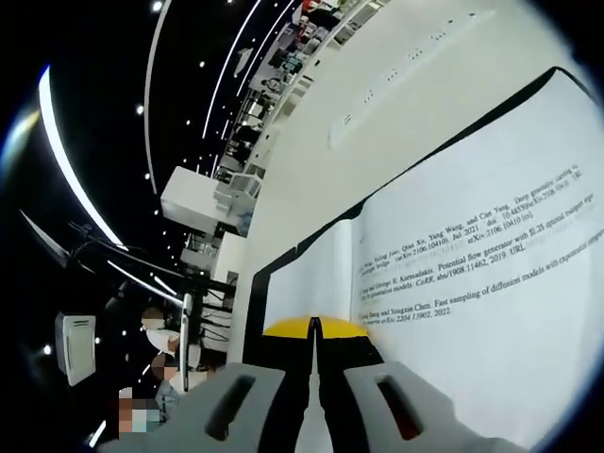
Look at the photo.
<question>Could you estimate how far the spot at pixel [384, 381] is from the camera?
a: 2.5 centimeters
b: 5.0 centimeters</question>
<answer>b: 5.0 centimeters</answer>
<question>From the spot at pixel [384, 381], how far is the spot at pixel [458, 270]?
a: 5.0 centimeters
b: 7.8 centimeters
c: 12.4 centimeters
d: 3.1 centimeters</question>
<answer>a: 5.0 centimeters</answer>
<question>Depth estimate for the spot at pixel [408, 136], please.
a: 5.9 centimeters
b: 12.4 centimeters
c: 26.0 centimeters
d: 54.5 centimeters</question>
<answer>b: 12.4 centimeters</answer>
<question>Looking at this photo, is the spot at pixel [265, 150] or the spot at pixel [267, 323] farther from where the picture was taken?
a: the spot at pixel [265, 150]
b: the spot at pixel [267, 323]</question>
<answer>a: the spot at pixel [265, 150]</answer>
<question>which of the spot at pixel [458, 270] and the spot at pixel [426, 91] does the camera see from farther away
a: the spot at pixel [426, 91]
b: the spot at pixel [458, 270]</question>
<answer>a: the spot at pixel [426, 91]</answer>
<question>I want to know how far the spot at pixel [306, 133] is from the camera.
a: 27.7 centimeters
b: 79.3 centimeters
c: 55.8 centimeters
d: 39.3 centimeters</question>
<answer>d: 39.3 centimeters</answer>
